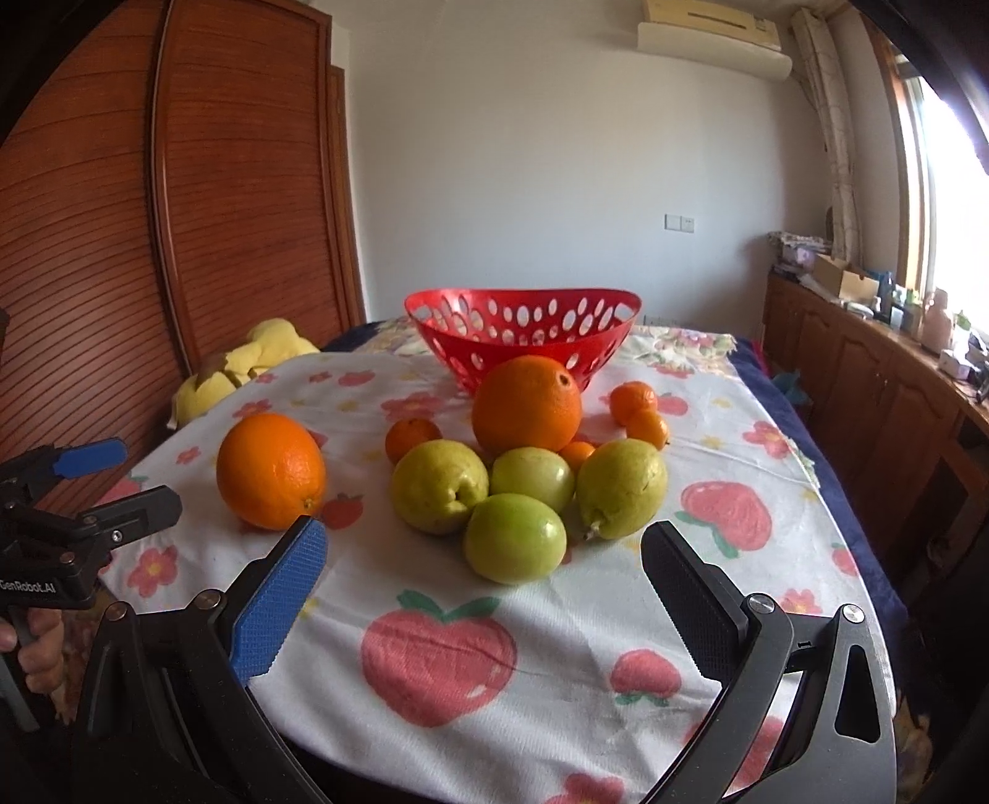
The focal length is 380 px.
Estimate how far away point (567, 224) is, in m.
1.859
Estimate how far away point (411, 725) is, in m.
0.126
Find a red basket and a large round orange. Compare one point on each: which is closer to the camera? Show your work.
Red basket: at (499, 325), depth ≈ 48.8 cm
Large round orange: at (526, 403), depth ≈ 25.0 cm
Compare the depths: 25.0 < 48.8
Closer to the camera: large round orange
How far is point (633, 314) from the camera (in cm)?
35.0
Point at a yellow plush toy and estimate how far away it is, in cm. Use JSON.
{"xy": [272, 341], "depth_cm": 72.0}
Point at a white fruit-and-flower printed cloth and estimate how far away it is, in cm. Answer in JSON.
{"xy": [441, 682], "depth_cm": 14.7}
